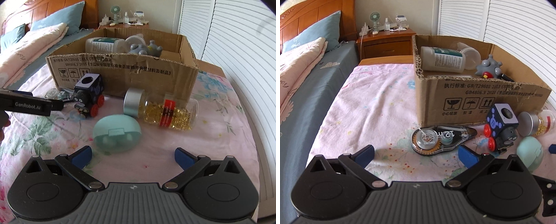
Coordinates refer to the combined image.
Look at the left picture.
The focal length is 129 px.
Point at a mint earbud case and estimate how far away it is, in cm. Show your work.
Pixel: (117, 132)
Endpoints: (93, 138), (140, 128)
Apparent span = sqrt((140 - 93)**2 + (138 - 128)**2) = 48 px
True span ~ 5.8 cm
Distance = focal length * true span / apparent span = 129 * 5.8 / 48 = 15.6 cm
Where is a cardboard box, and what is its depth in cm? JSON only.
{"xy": [120, 74], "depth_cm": 17.3}
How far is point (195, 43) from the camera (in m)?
0.730
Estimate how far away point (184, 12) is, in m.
0.861
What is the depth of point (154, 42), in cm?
24.6
